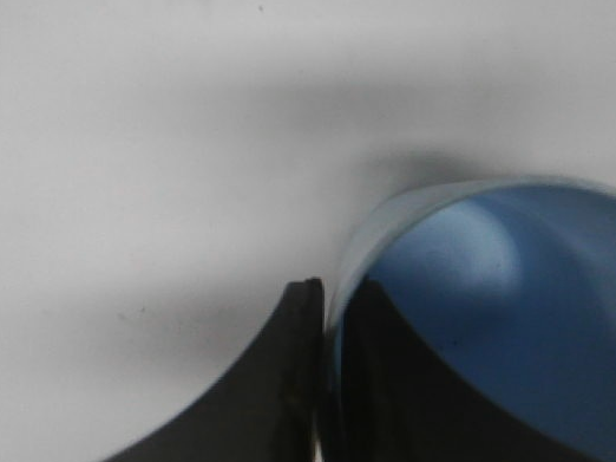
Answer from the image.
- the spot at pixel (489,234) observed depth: 18.1 cm
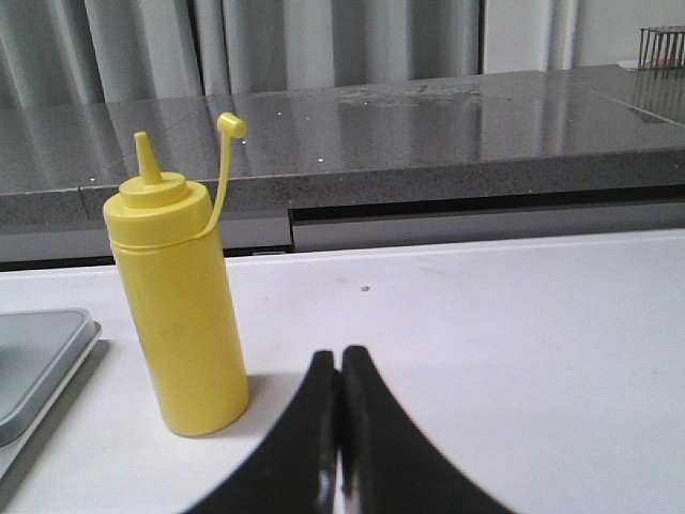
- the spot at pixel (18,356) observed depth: 40.0 cm
